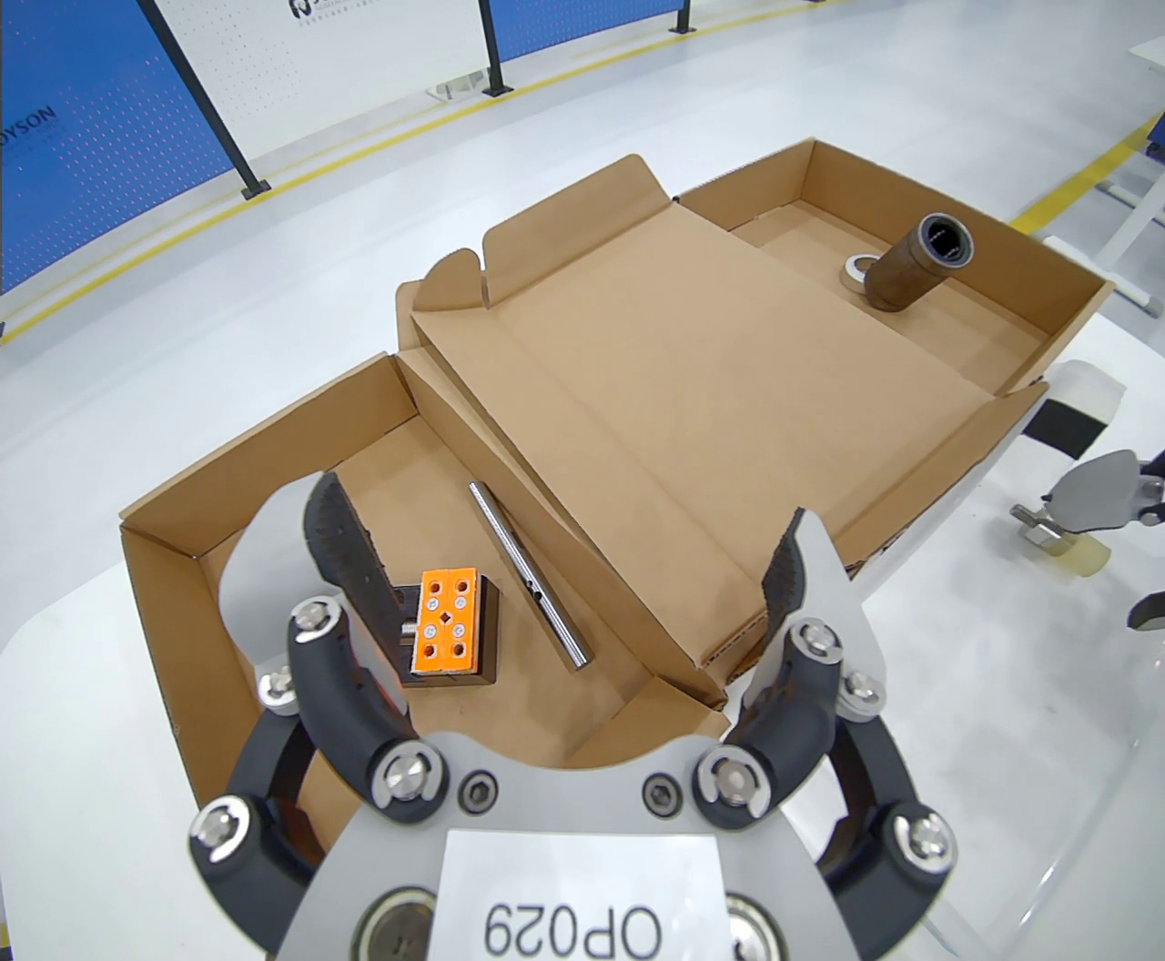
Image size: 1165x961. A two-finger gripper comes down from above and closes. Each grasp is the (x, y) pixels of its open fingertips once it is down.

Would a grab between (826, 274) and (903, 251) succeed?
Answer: No

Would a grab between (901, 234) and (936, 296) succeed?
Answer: Yes

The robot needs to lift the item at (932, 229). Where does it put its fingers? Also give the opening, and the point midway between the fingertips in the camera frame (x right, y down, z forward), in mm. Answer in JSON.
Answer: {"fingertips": [[891, 242], [964, 283]], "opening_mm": 70, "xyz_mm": [308, -193, 352]}

